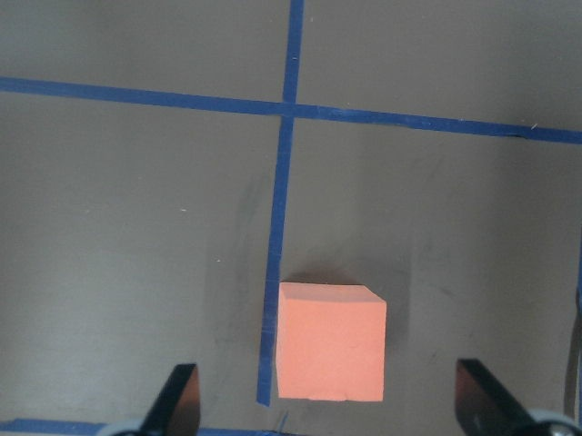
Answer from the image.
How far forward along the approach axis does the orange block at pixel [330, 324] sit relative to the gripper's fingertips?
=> Something like 3.4 in.
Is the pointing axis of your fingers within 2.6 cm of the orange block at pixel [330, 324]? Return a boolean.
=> True
